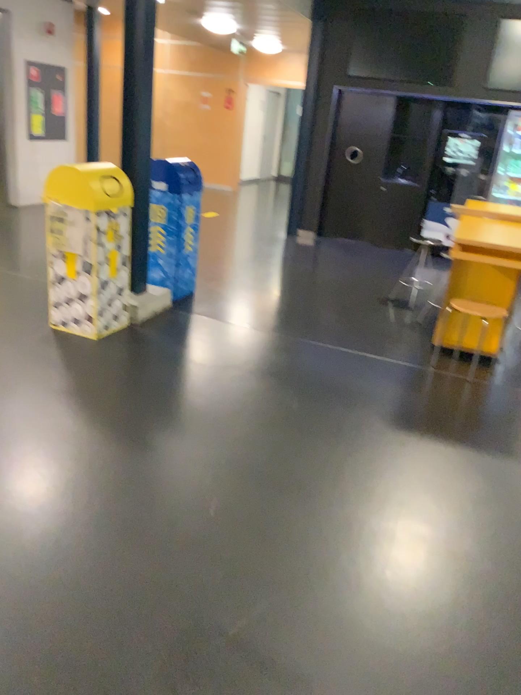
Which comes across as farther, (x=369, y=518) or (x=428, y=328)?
(x=428, y=328)

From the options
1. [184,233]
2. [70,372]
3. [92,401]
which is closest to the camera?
[92,401]

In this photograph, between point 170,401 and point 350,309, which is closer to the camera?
point 170,401

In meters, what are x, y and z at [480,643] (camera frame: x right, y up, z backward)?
(0.69, -0.95, -1.80)

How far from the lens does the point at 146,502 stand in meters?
2.27

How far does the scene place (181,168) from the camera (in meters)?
4.45

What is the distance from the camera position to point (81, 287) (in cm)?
367

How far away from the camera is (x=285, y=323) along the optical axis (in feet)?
14.4

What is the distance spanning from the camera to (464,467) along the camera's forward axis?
277 cm

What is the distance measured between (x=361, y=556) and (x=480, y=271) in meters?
2.15

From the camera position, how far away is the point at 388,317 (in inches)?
189

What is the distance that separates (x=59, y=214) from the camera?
3.57 meters

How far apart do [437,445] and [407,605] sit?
1.16m

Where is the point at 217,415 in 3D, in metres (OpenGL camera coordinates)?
(-0.22, -0.39, -2.98)

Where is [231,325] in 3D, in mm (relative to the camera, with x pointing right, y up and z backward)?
(-212, 103, -4230)

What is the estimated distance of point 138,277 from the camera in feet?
13.6

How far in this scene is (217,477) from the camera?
247 centimetres

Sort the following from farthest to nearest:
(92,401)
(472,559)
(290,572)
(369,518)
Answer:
(92,401), (369,518), (472,559), (290,572)

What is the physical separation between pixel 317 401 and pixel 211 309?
1.57 meters

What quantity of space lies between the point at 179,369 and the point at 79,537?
1.51m

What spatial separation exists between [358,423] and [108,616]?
169 cm

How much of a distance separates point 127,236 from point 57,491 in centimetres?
207

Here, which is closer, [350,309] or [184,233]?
[184,233]
